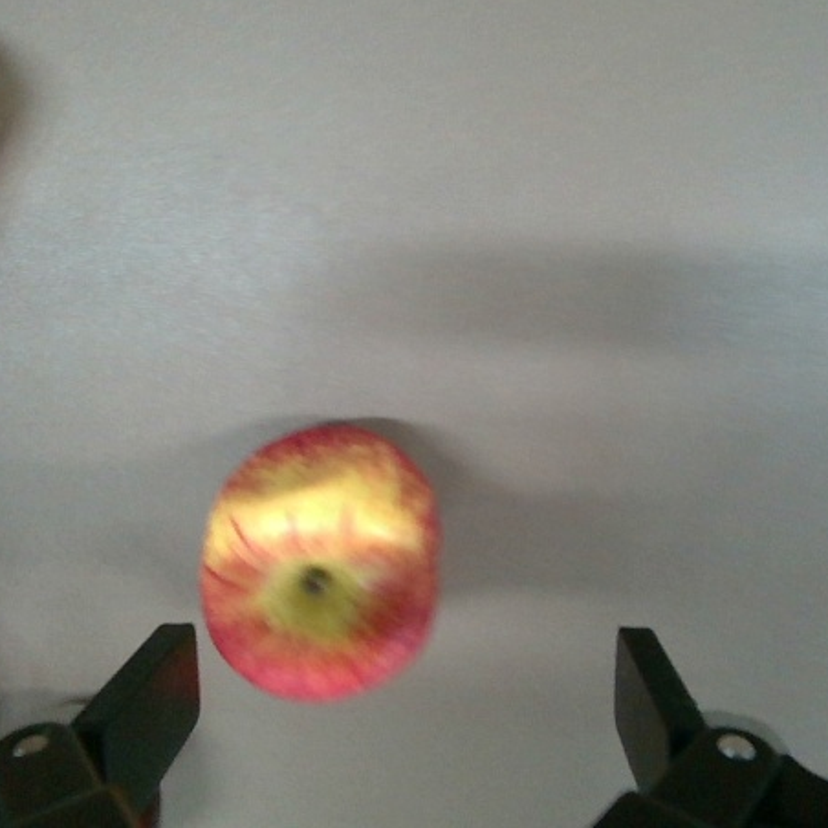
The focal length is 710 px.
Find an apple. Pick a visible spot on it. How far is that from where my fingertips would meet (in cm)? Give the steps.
Where the fingertips would meet: pixel (406, 664), depth ≈ 16.4 cm
Apple: pixel (321, 548), depth ≈ 18.1 cm
Ahead = object depth - fingertip depth = 18.1 - 16.4 = 1.7 cm
Right of the fingertips ≈ -2.3 cm
Down from the fingertips ≈ -2.3 cm
Total distance = √(ahead² + right² + down²) = √(1.7² + (-2.3)² + (-2.3)²) = 3.7 cm
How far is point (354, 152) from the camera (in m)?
0.22
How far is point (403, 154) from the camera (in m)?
0.22
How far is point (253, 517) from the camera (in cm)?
18.1
